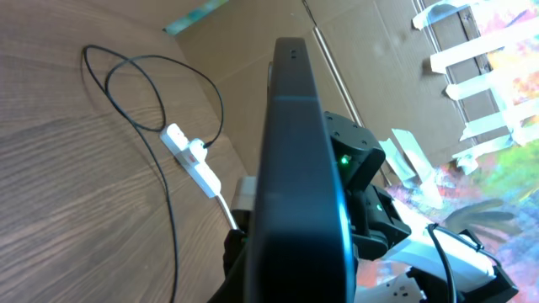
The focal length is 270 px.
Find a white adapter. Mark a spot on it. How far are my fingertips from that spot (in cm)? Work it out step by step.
Where the fingertips would meet: at (267, 248), depth ≈ 9.5 cm
White adapter: at (189, 151), depth ≈ 62.0 cm
Forward = object depth - fingertip depth = 62.0 - 9.5 = 52.5 cm
Right of the fingertips ≈ -18.1 cm
Down from the fingertips ≈ -3.4 cm
Total distance = √(forward² + right² + down²) = √(52.5² + (-18.1)² + (-3.4)²) = 55.6 cm
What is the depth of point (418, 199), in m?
0.976
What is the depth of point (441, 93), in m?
0.876
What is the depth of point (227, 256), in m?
0.214
